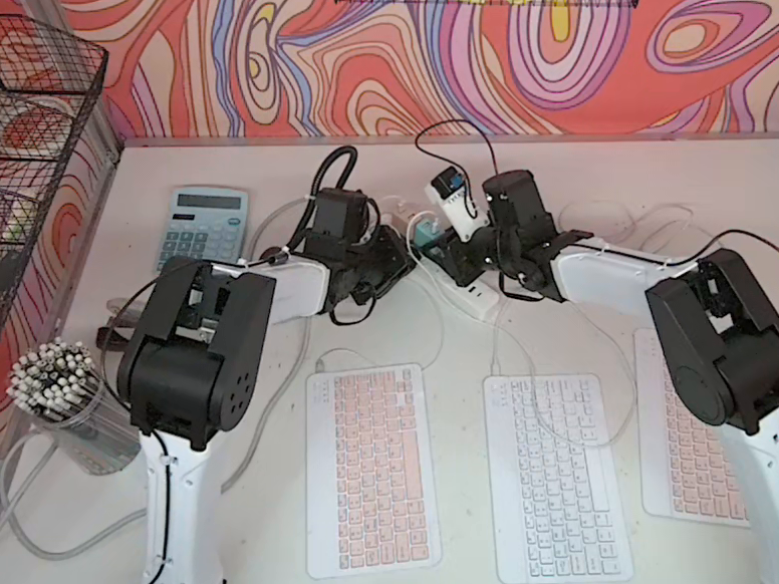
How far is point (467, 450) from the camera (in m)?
0.90
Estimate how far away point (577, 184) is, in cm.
123.1
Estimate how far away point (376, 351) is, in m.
0.98
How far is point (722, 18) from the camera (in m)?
1.11
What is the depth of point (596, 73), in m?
1.18
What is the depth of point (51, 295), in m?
1.09
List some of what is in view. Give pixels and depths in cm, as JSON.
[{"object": "white power strip", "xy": [481, 296], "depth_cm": 101.3}, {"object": "clear cup of pens", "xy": [55, 382], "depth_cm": 75.2}, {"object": "middle white keyboard", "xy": [558, 518], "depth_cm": 84.3}]
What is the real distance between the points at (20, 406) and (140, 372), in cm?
26.7
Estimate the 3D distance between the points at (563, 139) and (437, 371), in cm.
49.7
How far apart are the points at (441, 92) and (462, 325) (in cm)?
40.0
